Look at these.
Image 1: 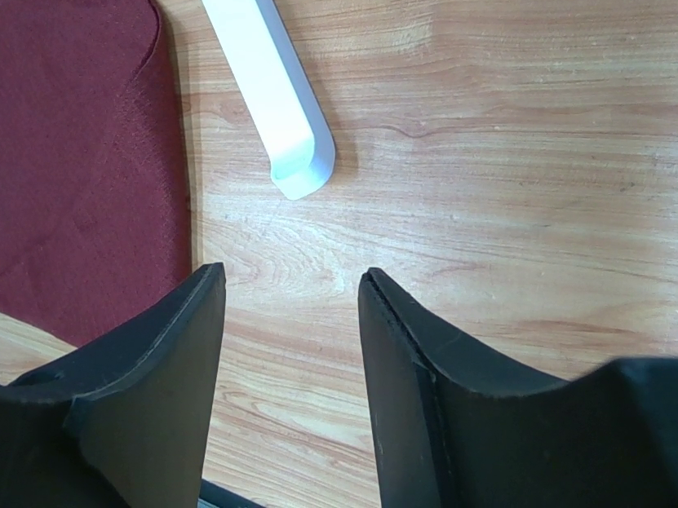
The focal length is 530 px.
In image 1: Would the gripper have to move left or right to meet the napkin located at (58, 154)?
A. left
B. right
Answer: A.
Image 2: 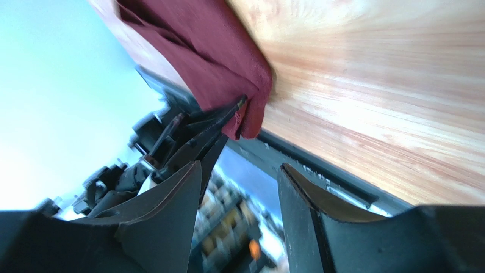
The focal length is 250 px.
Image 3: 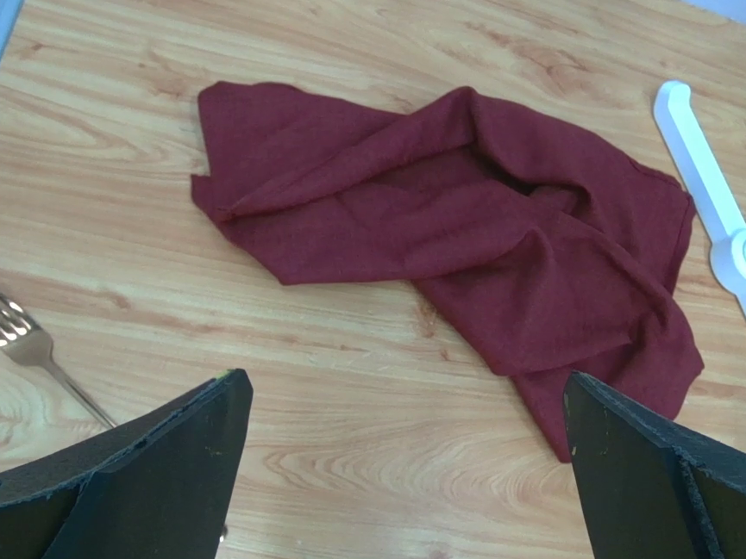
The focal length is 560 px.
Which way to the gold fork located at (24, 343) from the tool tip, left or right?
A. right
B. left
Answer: B.
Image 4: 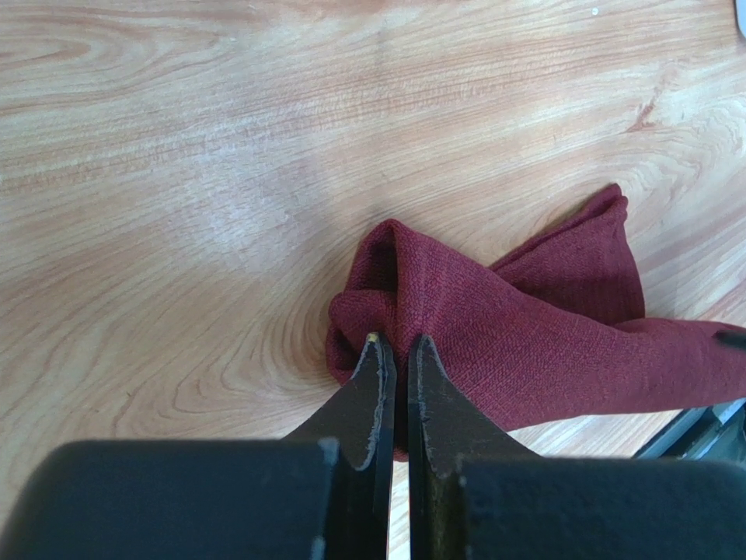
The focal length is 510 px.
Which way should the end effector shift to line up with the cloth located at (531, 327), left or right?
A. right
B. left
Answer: A.
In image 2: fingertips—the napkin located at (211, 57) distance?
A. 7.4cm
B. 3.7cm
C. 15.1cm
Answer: C.
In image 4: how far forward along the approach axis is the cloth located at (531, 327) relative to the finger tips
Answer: 2.1cm
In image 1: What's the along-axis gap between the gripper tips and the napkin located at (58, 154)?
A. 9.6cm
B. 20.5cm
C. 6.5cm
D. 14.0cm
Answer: B.
